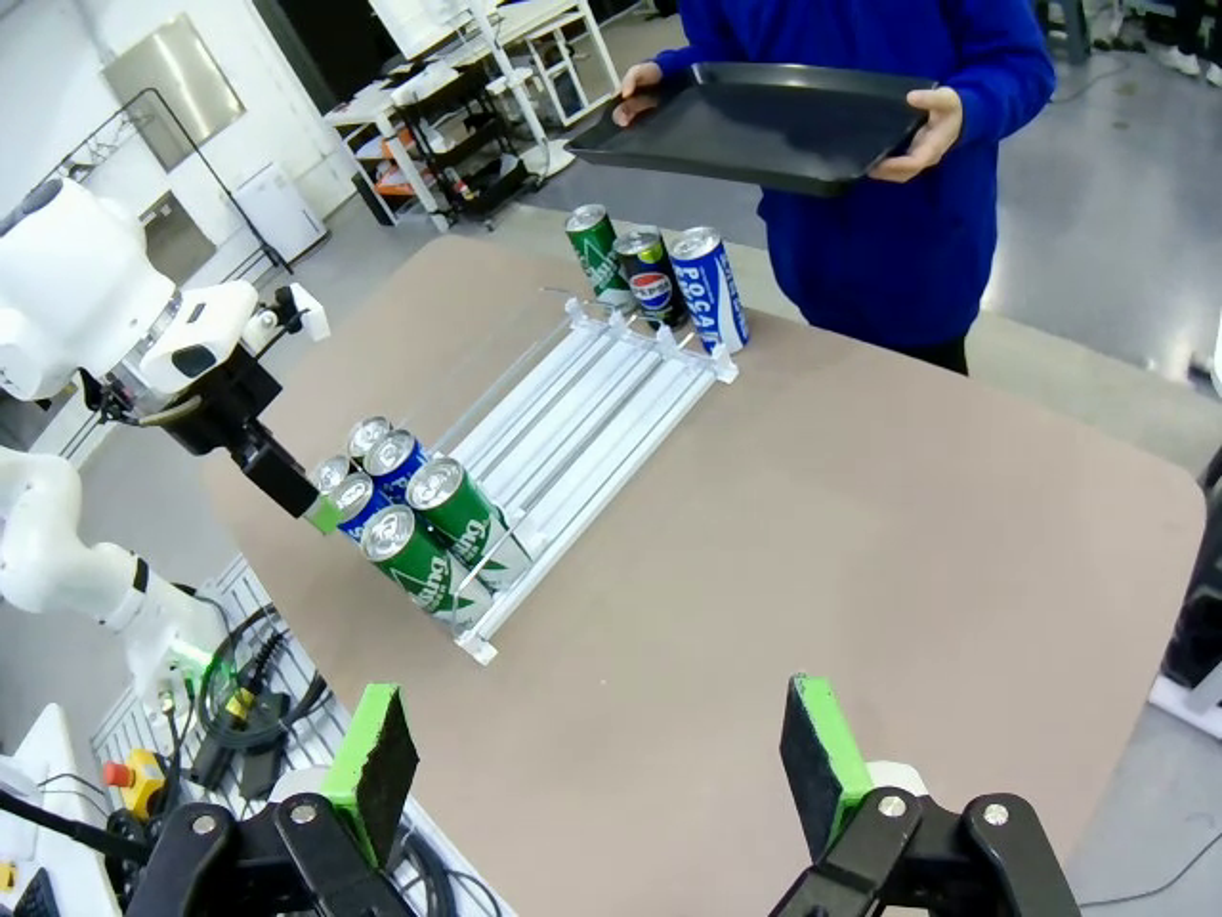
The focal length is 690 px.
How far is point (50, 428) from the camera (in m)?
3.28
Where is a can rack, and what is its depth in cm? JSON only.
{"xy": [562, 430], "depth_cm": 72.1}
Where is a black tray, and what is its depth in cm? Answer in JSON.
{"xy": [774, 125], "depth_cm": 60.7}
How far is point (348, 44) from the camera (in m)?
3.42
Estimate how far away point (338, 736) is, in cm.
76.9
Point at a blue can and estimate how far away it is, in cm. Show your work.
Location: (358, 501)
Opposite edges: (338, 525), (373, 484)
Size in the image = sqrt((373 - 338)**2 + (525 - 484)**2) = 54 px
Actual size ~ 4.6 cm
Distance from the camera = focal length * actual size / size in the image = 690 * 4.6 / 54 = 58.8 cm
